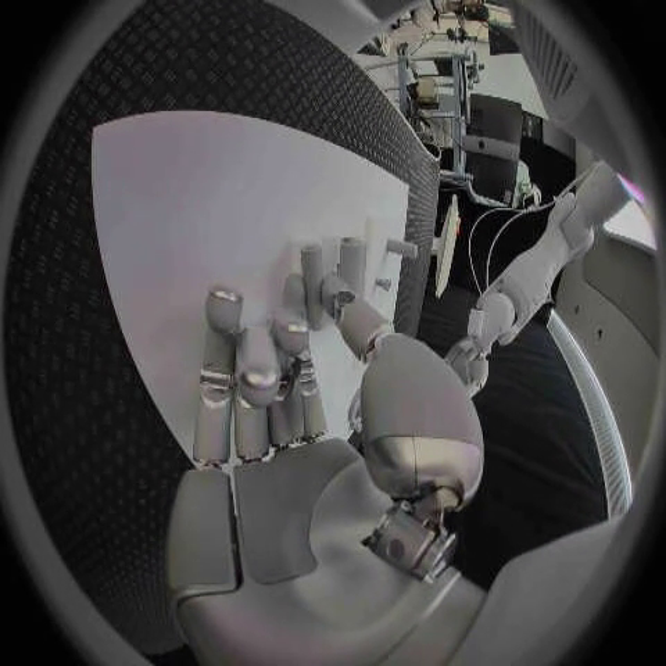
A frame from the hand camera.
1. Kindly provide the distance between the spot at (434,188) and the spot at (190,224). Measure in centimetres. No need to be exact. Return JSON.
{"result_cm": 67}
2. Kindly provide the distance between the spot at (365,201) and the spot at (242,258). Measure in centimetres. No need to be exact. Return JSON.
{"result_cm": 16}
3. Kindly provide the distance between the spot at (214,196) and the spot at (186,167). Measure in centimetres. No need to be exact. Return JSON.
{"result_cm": 2}
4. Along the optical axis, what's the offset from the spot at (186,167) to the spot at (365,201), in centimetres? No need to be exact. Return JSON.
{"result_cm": 13}
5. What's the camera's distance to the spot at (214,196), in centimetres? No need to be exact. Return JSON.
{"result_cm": 8}
